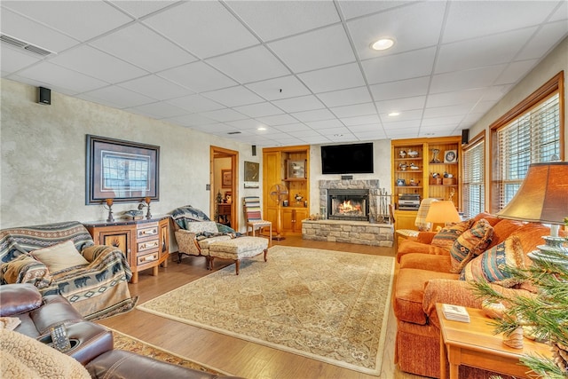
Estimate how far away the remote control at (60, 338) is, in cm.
112.5
